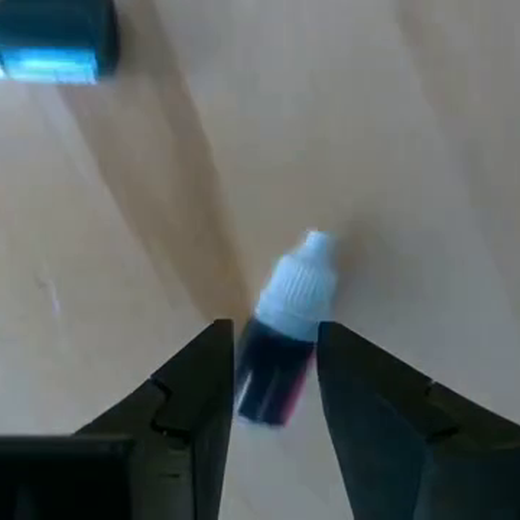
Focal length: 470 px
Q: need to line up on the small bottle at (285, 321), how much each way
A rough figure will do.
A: 1 mm to the right, 2 mm up
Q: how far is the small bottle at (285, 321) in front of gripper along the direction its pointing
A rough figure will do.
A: 9 mm
